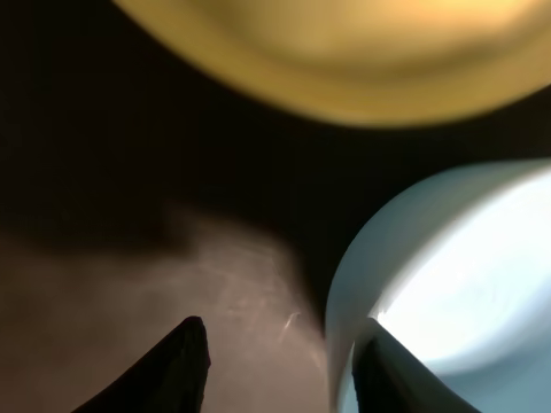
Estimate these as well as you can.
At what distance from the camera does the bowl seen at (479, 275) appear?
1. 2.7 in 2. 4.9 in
2
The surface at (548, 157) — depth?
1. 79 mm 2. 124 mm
2
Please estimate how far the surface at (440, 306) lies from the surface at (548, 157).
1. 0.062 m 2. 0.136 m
1
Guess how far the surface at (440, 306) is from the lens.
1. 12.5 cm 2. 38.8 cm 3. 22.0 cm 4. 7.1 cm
1
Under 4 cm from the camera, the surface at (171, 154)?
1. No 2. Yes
1
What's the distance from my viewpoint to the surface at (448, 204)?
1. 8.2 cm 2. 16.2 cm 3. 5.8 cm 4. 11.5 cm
4
